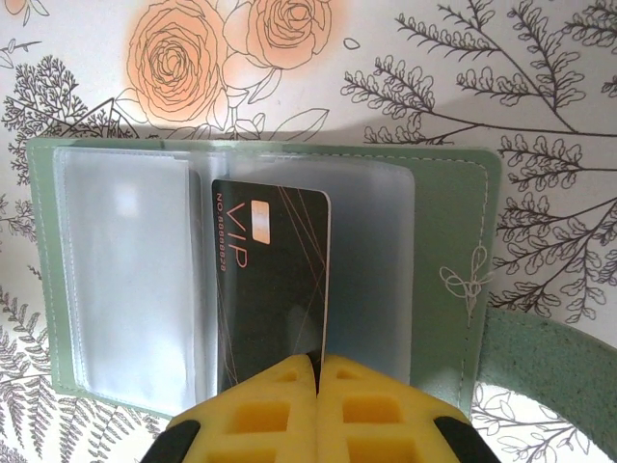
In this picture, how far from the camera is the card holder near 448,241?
It's 9.8cm away.
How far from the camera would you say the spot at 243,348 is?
Its depth is about 11.5cm.
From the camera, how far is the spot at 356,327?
About 10.8cm.
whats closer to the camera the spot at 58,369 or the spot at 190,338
The spot at 190,338 is closer.
